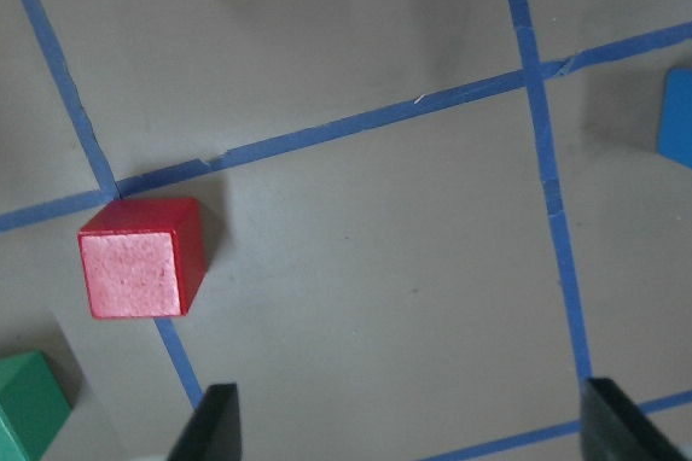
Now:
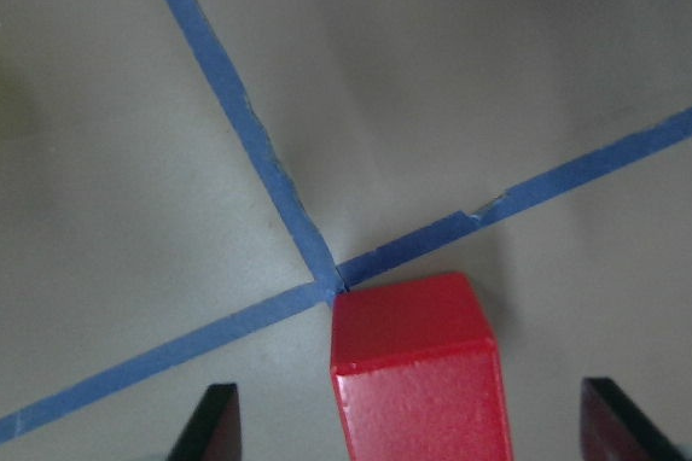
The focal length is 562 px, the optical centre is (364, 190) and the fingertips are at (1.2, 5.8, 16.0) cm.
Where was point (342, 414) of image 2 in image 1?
[83, 262]
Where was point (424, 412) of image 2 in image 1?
[132, 266]
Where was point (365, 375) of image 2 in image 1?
[98, 238]
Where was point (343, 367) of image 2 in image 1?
[86, 232]
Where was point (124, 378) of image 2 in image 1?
out of view
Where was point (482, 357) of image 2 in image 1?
[169, 237]
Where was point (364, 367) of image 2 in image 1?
[98, 233]
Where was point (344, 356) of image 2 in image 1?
[91, 227]
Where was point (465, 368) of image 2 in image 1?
[159, 242]
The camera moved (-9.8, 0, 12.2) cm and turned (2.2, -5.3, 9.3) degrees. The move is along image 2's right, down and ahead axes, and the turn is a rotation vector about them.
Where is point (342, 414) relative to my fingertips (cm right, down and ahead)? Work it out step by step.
Same point in image 1: (83, 262)
Lens distortion: small
Corrected for the turn = (83, 262) rotated by (-2.2, 5.3, -9.3) degrees = (160, 320)
Shift in x = 160 − 342 = -182 px
Pixels from centre = 160 − 364 = -204 px
Depth = (focal length × move right − pixels from centre × move ahead) / shift = (562 × (-9.8) − (-204) × 12.2) / (-182) = (-5507.6 − (-2488.8)) / (-182) = -3018.8 / (-182) = 16.6 cm
Right of the camera = (x − centre x) × depth / focal length = (342 − 364) × 16.6 / 562 = -0.6 cm
Down from the camera = (y − centre y) × depth / focal length = (414 − 190) × 16.6 / 562 = 6.6 cm
Offset = (right, down, depth) − fingertips = (-0.6, 6.6, 16.6) − (1.2, 5.8, 16.0) = (-1.8, 0.8, 0.6) cm
Is that point where the fingertips would close? yes
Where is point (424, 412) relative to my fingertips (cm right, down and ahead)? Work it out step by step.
Same point in image 1: (132, 266)
Lens distortion: small
Corrected for the turn = (132, 266) rotated by (-2.2, 5.3, -9.3) degrees = (206, 317)
Shift in x = 206 − 424 = -218 px
Pixels from centre = 206 − 364 = -158 px
Depth = (focal length × move right − pixels from centre × move ahead) / shift = (562 × (-9.8) − (-158) × 12.2) / (-218) = (-5507.6 − (-1927.6)) / (-218) = -3580 / (-218) = 16.4 cm
Right of the camera = (x − centre x) × depth / focal length = (424 − 364) × 16.4 / 562 = 1.8 cm
Down from the camera = (y − centre y) × depth / focal length = (412 − 190) × 16.4 / 562 = 6.5 cm
Offset = (right, down, depth) − fingertips = (1.8, 6.5, 16.4) − (1.2, 5.8, 16.0) = (0.6, 0.7, 0.4) cm
Is that point where the fingertips would close? yes
